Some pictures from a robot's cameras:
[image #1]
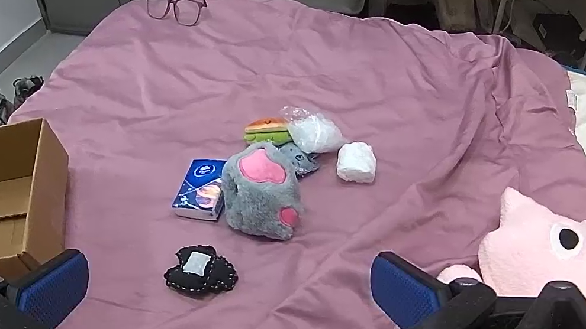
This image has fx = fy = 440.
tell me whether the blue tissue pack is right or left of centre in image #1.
Left

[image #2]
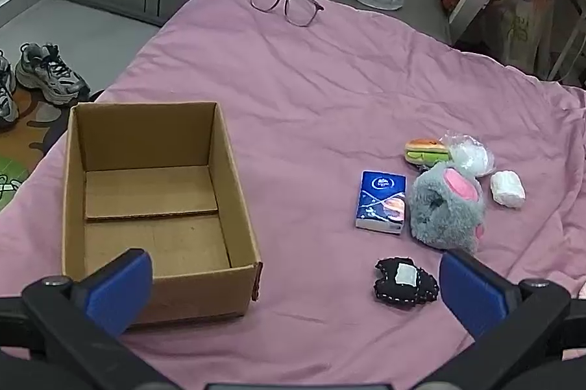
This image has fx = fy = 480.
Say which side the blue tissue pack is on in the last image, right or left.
Right

